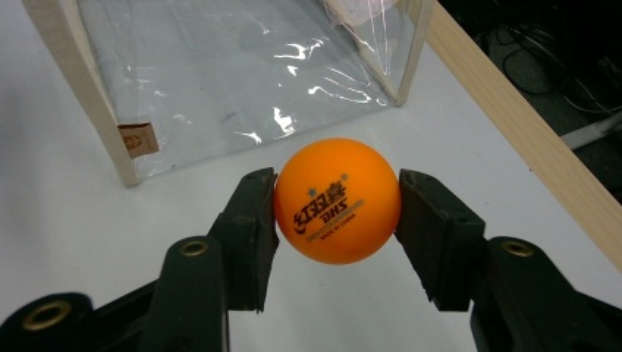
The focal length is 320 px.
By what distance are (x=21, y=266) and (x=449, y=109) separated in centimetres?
36.0

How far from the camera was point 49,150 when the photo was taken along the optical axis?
0.225 meters

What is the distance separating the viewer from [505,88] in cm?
38.2

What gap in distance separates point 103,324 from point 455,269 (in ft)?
0.242

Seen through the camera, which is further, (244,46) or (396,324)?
(244,46)

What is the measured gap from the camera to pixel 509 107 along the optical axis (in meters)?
0.367

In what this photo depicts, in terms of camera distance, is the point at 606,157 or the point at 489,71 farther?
the point at 606,157

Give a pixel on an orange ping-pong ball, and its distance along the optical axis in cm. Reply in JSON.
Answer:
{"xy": [338, 200], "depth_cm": 8.1}

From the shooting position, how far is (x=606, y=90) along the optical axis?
1434 millimetres

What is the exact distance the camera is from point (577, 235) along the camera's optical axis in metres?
0.277

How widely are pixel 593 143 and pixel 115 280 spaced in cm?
170.8

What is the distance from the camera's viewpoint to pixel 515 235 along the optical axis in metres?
0.266

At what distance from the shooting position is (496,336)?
2.45 inches

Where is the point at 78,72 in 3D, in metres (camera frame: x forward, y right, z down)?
(0.146, -0.107, -0.047)

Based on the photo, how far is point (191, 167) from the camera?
0.240 meters

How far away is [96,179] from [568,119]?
1.679 metres

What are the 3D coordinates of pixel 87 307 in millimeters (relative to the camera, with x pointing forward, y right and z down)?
(55, -39, 23)

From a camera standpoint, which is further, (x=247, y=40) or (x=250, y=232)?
(x=247, y=40)
